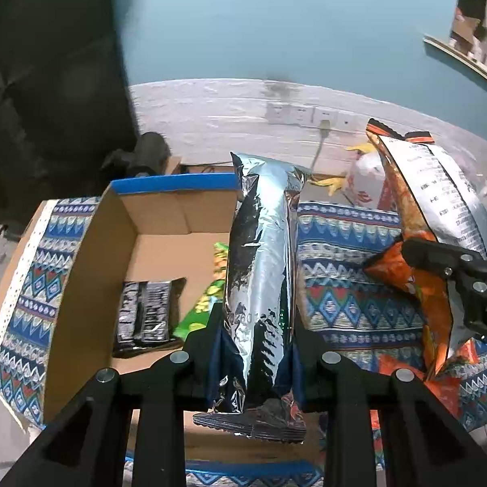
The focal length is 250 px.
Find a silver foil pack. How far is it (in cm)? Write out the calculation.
Pixel: (260, 283)
Endpoints: (226, 282), (294, 287)
Apparent span = sqrt((294 - 226)**2 + (287 - 282)**2) = 68 px
Physical span ~ 2.8 cm
Distance = focal length * physical span / apparent span = 250 * 2.8 / 68 = 10.3 cm
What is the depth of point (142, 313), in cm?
26.6
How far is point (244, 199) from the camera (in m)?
0.118
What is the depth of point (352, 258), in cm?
34.9
